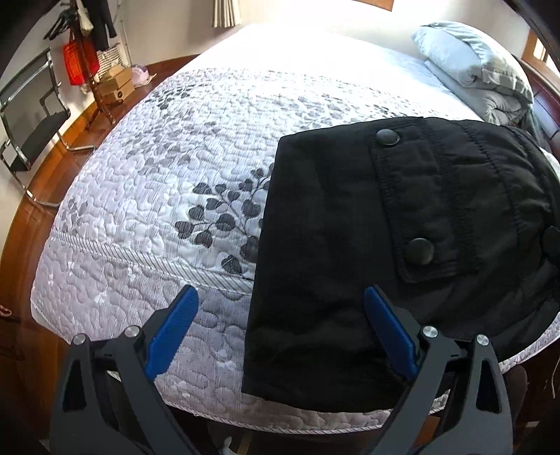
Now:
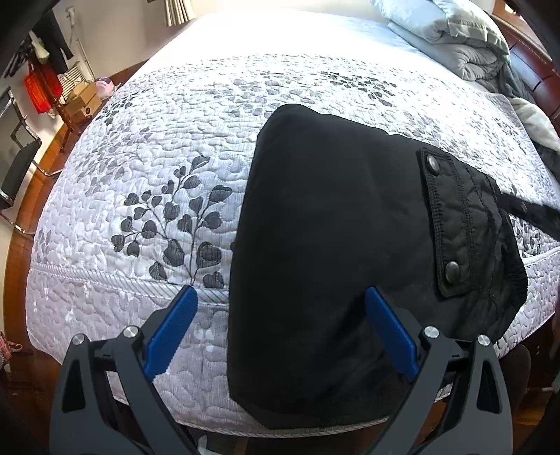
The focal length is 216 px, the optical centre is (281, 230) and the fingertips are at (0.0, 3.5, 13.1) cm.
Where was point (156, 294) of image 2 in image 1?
[228, 287]
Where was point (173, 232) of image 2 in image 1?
[254, 230]
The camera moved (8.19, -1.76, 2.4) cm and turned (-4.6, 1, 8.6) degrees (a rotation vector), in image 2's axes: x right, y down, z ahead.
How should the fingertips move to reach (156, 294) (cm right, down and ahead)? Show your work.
Same point in image 1: (228, 287)
Lens distortion: too large to triangulate
Depth ≈ 19.3 cm
Right of the camera ≈ -13.2 cm
Down from the camera ≈ 6.8 cm
From the fingertips = (right, down, depth) - fingertips = (-13.2, 6.8, 19.3) - (0.0, 3.5, 13.1) = (-13.2, 3.3, 6.2) cm
Between the fingers? no
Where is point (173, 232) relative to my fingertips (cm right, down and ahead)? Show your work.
Same point in image 1: (254, 230)
Lens distortion: too large to triangulate
Depth ≈ 21.6 cm
Right of the camera ≈ -11.8 cm
Down from the camera ≈ 0.3 cm
From the fingertips = (right, down, depth) - fingertips = (-11.8, 0.3, 21.6) - (0.0, 3.5, 13.1) = (-11.8, -3.2, 8.5) cm
Between the fingers? no
